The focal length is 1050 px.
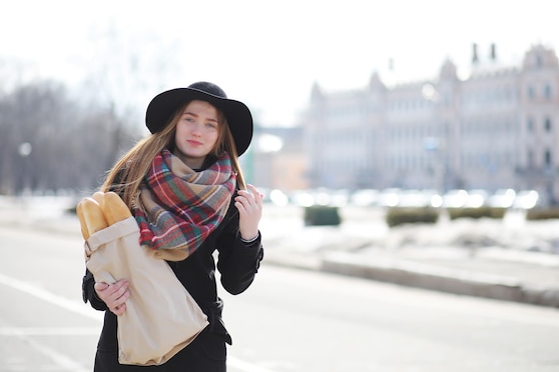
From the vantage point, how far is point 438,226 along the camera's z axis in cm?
3019

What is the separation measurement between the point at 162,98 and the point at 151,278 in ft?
2.26

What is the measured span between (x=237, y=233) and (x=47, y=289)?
13.3 meters

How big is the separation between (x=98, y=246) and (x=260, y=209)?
0.58 meters

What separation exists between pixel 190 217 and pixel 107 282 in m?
0.35

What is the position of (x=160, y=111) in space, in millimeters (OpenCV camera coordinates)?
(-434, -273, 3825)

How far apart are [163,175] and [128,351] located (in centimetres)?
61

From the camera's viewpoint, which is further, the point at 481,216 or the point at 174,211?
the point at 481,216

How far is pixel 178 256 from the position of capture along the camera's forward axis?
3.52 m

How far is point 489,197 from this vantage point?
74709mm

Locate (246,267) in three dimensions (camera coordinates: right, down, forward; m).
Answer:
(-0.11, 0.29, 3.68)

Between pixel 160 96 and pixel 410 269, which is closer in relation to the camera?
pixel 160 96

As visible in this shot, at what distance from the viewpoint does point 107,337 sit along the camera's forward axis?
3.66 m

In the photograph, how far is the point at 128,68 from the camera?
6398 centimetres

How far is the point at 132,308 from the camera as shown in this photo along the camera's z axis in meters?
3.51

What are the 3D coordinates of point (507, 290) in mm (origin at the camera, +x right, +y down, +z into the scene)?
(3428, 1575, 15756)

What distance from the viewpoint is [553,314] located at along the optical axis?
1412 centimetres

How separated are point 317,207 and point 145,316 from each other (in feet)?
124

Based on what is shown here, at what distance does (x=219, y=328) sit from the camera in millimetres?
3671

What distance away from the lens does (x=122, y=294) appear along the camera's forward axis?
3.49 metres

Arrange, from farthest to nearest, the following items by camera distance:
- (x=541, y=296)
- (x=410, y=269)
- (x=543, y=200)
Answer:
1. (x=543, y=200)
2. (x=410, y=269)
3. (x=541, y=296)

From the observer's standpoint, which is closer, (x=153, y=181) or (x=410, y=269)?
(x=153, y=181)

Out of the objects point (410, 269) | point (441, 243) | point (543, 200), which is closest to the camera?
point (410, 269)
